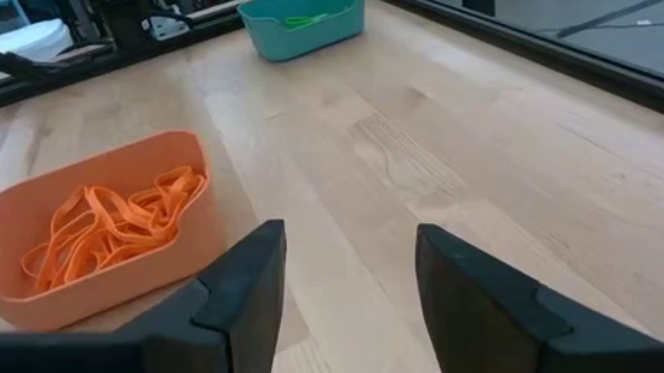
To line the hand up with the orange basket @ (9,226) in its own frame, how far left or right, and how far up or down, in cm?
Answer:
It's 22.4 cm left and 10.1 cm down in the gripper's frame.
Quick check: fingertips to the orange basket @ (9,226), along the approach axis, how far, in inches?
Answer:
Roughly 7.4 in ahead of the tips.
